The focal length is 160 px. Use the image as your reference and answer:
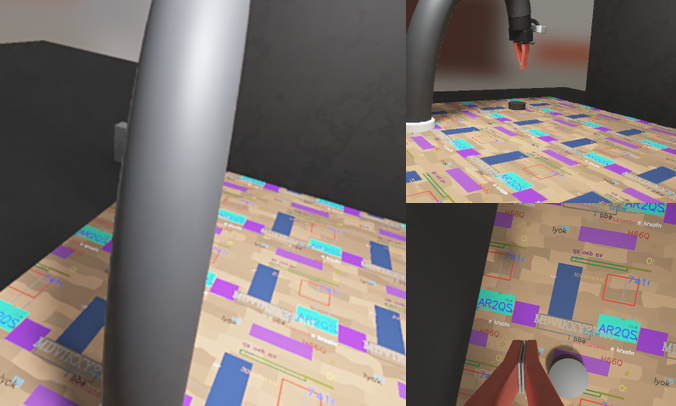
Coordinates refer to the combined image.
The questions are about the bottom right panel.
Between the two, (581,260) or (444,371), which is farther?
(444,371)

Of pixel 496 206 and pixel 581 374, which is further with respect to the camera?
pixel 496 206

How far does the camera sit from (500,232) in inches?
10.13

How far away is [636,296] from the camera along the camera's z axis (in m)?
0.240

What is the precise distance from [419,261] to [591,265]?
1.149 metres

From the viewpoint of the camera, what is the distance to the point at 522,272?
0.833ft

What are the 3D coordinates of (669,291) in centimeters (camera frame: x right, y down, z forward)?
(18.9, -1.8, 23.6)

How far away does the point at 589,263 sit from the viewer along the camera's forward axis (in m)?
0.246

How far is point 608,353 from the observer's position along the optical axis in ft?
0.794

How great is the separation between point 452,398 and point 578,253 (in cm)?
114.6

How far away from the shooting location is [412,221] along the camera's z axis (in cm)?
101.3

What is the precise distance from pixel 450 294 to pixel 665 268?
1.052m

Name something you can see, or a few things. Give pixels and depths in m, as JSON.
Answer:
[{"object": "cylinder", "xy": [568, 376], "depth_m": 0.226}]

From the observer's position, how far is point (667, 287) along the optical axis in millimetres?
237

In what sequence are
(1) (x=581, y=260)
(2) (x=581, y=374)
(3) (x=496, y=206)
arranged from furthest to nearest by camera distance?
(3) (x=496, y=206)
(1) (x=581, y=260)
(2) (x=581, y=374)

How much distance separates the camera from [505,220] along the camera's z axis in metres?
0.257

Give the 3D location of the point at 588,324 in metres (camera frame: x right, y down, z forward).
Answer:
(0.072, 0.031, 0.245)

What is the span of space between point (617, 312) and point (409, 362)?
1.257 meters
